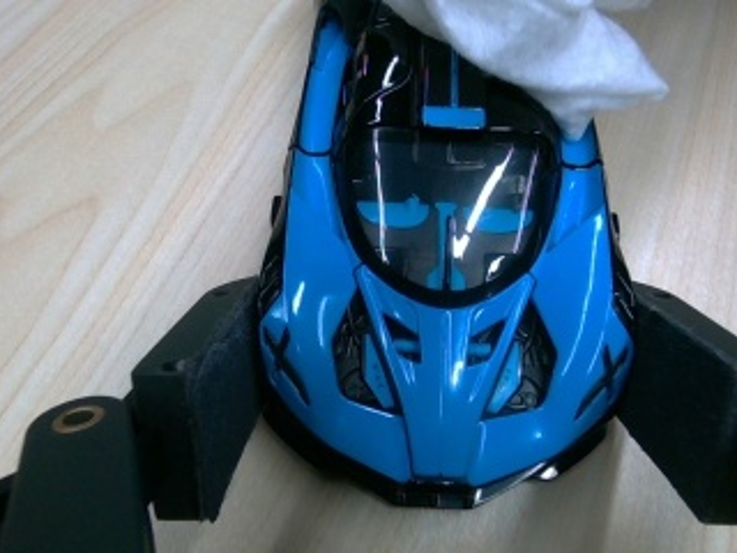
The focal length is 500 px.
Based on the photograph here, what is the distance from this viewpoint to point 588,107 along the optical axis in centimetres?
8.8

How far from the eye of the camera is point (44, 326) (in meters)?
0.11

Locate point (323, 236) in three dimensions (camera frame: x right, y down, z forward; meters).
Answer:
(-0.007, -0.007, 0.085)

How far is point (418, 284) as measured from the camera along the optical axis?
0.08 meters

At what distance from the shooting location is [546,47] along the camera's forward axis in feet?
0.27

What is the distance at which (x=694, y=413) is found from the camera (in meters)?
0.07

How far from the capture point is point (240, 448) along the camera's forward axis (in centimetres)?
7.7

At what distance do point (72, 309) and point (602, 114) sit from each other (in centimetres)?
14.1

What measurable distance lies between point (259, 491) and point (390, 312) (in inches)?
1.85

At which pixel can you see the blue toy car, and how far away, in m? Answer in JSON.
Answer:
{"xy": [443, 312], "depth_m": 0.079}

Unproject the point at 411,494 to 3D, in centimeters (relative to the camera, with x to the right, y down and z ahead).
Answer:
(0.7, 3.3, 7.6)

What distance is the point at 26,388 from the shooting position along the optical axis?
0.11m

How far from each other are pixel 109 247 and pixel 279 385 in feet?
0.22

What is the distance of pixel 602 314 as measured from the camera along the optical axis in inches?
3.05

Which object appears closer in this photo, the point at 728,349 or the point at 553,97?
the point at 728,349

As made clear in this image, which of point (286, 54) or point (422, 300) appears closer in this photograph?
point (422, 300)

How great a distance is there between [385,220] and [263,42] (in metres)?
0.09

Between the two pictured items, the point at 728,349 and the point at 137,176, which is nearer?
the point at 728,349
